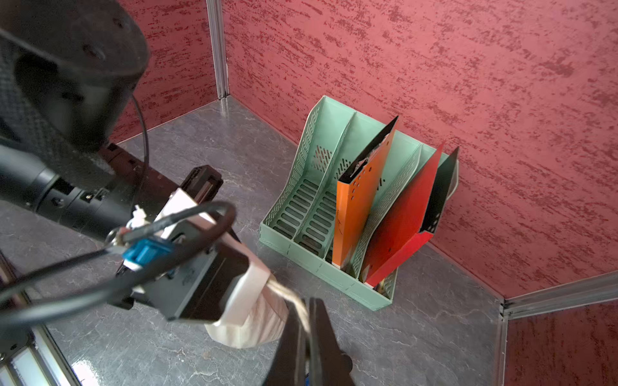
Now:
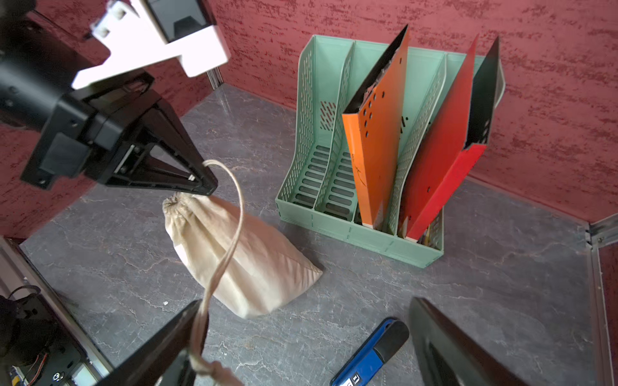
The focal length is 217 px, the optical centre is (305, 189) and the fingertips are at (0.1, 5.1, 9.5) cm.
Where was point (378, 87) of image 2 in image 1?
[368, 165]
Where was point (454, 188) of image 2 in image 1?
[408, 256]
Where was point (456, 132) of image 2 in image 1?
[416, 214]
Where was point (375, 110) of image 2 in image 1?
[362, 181]
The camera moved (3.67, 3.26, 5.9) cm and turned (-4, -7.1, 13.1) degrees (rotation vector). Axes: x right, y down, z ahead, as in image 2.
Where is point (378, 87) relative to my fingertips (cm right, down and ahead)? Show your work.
Same point in image 1: (368, 165)
Lens distortion: small, but non-square pixels can throw off triangulation
Depth by eye ≈ 26.6 cm
Right of the camera ≈ 9.0 cm
Down from the camera ≈ -11.6 cm
From the fingertips = (right, down, depth) − fingertips = (9.0, -11.6, 26.6) − (0.1, 5.1, 9.5) = (8.9, -16.7, 17.1) cm
Would closing now pinch that exact spot? no
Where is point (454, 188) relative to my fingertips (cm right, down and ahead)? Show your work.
Same point in image 1: (408, 256)
Lens distortion: small, but non-square pixels can throw off triangulation
Depth by eye ≈ 26.3 cm
Right of the camera = (x − centre x) × depth / focal length = (454 − 305) × 26.3 / 217 = 18.1 cm
Down from the camera = (y − centre y) × depth / focal length = (188 − 189) × 26.3 / 217 = -0.1 cm
From the fingertips = (right, down, depth) − fingertips = (18.1, -0.1, 26.3) − (0.1, 5.1, 9.5) = (18.0, -5.2, 16.8) cm
Would closing now pinch that exact spot? no
